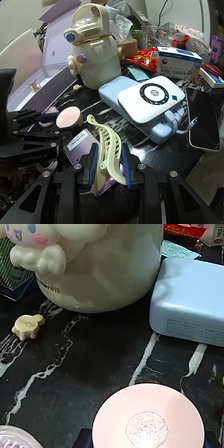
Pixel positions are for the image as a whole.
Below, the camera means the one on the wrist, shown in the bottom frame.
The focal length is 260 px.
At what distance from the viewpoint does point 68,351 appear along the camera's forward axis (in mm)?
168

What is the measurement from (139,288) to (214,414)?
0.10 m

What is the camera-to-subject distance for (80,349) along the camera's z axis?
169 mm

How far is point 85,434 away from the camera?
0.361ft

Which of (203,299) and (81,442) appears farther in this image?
(203,299)

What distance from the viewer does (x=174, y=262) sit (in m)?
0.19

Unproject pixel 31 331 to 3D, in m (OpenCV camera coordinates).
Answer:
(-0.056, -0.004, 0.170)

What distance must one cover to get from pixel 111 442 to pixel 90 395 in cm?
4.6

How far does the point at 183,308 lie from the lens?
0.498 ft

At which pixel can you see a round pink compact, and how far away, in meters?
(148, 440), 0.100 meters

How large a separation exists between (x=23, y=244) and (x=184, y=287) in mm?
106

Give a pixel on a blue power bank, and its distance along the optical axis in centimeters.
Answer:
[213,309], 15.0 centimeters

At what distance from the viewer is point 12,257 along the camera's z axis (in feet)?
0.46

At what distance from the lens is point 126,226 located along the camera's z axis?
0.13 metres

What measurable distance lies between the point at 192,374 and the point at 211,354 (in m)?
0.02

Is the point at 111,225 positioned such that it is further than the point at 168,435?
Yes

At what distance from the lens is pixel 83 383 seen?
151mm

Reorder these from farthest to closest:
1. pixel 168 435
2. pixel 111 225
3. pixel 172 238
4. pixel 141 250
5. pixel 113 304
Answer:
1. pixel 172 238
2. pixel 113 304
3. pixel 141 250
4. pixel 111 225
5. pixel 168 435

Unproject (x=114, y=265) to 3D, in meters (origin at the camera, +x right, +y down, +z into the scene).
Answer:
(0.001, -0.042, 0.148)
